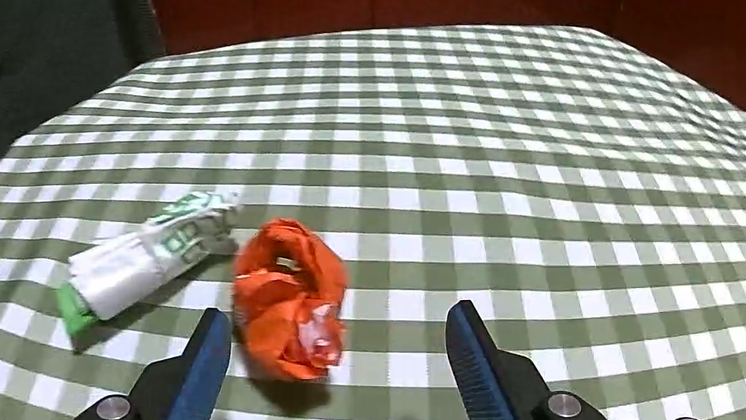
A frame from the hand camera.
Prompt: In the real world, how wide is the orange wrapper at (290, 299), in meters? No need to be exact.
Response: The orange wrapper at (290, 299): about 0.04 m.

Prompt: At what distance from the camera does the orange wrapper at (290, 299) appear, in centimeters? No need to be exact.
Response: 15 cm.

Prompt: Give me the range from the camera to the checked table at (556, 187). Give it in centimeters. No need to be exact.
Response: Roughly 23 cm.

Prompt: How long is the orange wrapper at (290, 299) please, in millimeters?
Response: around 55 mm

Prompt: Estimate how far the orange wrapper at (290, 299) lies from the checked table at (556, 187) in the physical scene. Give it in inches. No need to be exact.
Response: The distance is about 6 in.

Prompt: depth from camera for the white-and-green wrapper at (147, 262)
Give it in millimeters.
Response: Approximately 168 mm.

